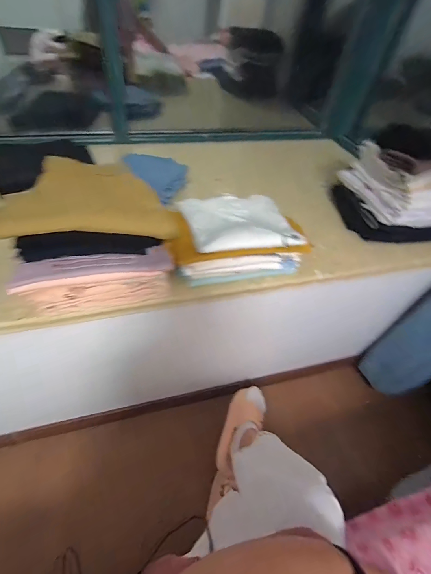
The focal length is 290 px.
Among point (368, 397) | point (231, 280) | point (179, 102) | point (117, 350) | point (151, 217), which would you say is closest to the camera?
point (151, 217)

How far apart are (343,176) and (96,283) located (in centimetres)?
71.6

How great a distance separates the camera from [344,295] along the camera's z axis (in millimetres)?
1250

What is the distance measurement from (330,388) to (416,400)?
1.015ft

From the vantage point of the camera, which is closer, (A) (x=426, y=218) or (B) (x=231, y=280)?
(B) (x=231, y=280)

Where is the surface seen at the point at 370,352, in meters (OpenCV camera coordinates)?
(0.692, 0.287, 1.338)

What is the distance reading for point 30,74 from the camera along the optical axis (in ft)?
3.987

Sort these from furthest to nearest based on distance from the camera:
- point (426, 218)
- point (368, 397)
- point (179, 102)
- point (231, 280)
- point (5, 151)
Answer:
point (179, 102) → point (368, 397) → point (5, 151) → point (426, 218) → point (231, 280)

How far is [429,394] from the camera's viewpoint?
3.875ft

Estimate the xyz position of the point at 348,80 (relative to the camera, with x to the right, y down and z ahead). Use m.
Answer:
(0.576, -0.899, 1.247)

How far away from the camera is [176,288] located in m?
0.590

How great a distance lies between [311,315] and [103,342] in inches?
34.32

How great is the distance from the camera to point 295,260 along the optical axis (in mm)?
624

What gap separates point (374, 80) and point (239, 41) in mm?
794

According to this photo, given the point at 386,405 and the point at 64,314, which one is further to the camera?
the point at 386,405

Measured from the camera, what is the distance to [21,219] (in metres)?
0.425

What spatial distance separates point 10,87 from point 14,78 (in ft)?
0.137

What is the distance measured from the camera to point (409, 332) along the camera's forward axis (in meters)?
1.281

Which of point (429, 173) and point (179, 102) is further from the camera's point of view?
point (179, 102)

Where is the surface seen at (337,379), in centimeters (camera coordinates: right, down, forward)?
(52.6, 39.8, 129.1)

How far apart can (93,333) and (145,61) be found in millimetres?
1510

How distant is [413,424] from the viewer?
1171 millimetres

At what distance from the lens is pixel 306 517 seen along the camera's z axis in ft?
1.501
